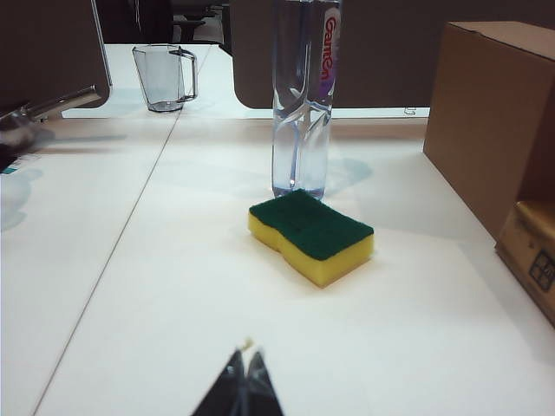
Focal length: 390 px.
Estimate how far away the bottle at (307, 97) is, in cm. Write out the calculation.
Actual span ≈ 6.0 cm
Edge pixels: (273, 95), (332, 100)
Span in the image = √((332 - 273)² + (100 - 95)²) = 59 px
Distance from the camera = focal length × actual span / span in the image = 390 × 6.0 / 59 = 39.7 cm
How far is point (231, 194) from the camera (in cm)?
46.4
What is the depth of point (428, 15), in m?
0.611
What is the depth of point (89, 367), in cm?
26.3
